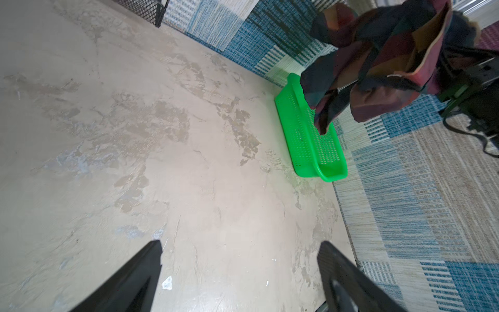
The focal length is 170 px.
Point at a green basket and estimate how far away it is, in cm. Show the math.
Pixel: (310, 163)
Edge pixels: (289, 74), (325, 180)
Span in the image = √((325 - 289)² + (180 - 74)²) = 112 px
Real span ≈ 35.7 cm
Depth = focal length · real span / span in the image = 170 · 35.7 / 112 = 54.2 cm
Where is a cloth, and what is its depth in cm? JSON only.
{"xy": [388, 42], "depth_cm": 27.5}
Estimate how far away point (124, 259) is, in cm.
24.8
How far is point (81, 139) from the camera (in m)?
0.261
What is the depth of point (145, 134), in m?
0.324
